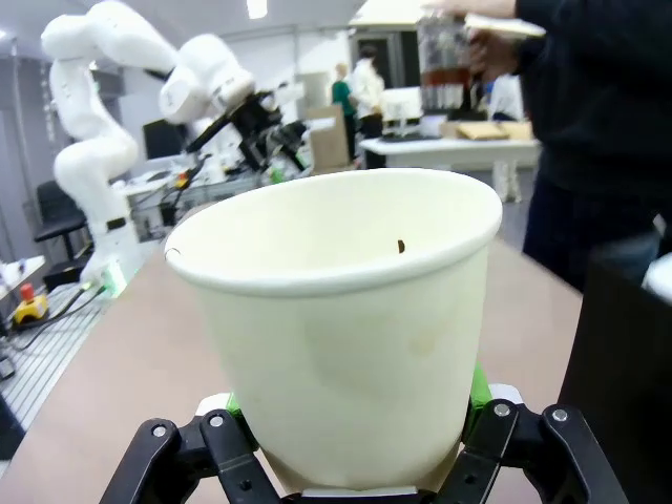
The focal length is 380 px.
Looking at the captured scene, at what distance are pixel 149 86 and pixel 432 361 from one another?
23.765 ft

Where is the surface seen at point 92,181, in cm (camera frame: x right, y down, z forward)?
(-56.2, -18.2, 74.5)

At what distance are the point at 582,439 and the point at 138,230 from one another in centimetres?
273.7

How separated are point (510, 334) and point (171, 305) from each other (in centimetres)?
42.2

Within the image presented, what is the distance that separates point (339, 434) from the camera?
78 mm

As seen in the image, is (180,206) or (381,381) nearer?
(381,381)

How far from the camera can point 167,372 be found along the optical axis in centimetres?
35.0

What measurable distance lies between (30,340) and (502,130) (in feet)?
7.001

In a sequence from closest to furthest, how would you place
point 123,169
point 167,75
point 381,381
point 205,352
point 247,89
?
point 381,381, point 205,352, point 247,89, point 167,75, point 123,169

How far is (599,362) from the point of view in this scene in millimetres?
156

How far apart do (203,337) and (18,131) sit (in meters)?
4.028

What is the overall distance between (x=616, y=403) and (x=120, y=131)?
105.6 cm

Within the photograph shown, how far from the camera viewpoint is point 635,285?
0.128 m

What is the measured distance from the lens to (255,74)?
598.4 cm

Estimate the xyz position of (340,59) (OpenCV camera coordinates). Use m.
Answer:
(0.074, -3.513, 6.071)

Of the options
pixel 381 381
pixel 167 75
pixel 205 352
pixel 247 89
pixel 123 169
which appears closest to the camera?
pixel 381 381

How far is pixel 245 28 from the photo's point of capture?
526.2 centimetres

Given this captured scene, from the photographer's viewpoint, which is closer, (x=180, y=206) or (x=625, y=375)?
(x=625, y=375)

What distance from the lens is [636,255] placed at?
168 mm

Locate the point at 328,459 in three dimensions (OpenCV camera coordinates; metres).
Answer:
(-0.002, 0.047, 0.083)

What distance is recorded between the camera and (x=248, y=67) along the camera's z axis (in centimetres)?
593.3

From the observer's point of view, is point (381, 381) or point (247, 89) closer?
point (381, 381)

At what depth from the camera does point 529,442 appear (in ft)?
0.276
